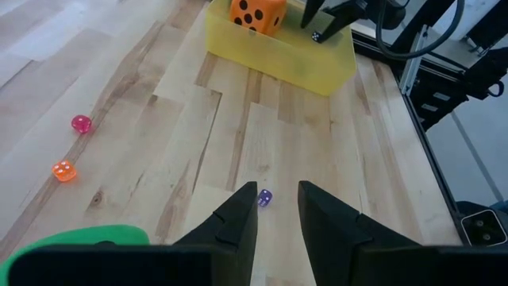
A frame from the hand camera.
Splitting the image down the middle and listing items per half, on which half's list, left or right, does the orange die near column 64, row 171 not appear?
=> right
Reading this image like a line of Arabic text, which would you reach first, the tiny purple die near column 265, row 195 or the orange die near column 64, row 171?
=> the tiny purple die
